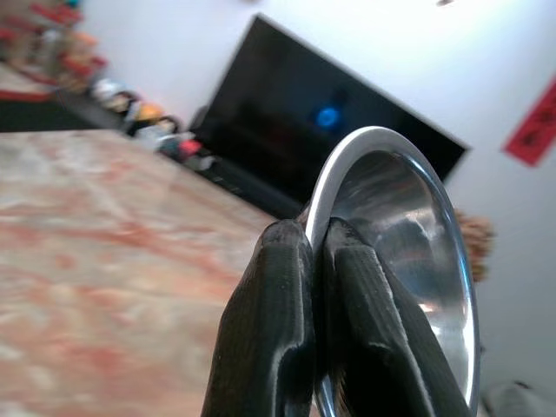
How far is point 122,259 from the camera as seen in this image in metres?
0.42

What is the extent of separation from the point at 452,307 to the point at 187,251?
0.41m

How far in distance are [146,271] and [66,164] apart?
10.74 inches

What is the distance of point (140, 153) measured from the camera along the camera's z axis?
0.87 meters

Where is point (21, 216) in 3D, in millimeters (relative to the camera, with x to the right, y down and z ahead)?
(-290, 9, 399)

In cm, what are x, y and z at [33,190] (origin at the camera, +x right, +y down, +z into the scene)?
(-31.6, -2.3, 45.5)

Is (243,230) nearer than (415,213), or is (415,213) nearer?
(415,213)

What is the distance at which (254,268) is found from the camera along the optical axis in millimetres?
69

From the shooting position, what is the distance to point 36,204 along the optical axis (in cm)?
43.3

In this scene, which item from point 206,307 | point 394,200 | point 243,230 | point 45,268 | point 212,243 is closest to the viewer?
point 394,200

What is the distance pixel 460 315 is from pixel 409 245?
1.64 inches

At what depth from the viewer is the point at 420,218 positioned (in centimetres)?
17.4

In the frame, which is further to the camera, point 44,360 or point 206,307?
point 206,307

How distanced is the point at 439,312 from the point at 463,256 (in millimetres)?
30

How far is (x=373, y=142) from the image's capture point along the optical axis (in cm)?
12.6

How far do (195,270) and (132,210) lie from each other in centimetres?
14.9

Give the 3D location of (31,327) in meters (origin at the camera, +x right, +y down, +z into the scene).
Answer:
(-0.198, 0.095, 0.284)

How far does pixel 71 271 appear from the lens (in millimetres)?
362

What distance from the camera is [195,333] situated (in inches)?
14.79

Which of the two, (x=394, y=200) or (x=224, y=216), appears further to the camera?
(x=224, y=216)

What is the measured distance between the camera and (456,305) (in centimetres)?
17.4

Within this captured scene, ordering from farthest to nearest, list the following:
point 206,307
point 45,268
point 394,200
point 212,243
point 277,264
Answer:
point 212,243
point 206,307
point 45,268
point 394,200
point 277,264

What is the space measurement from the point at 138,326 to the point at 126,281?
6.8 cm
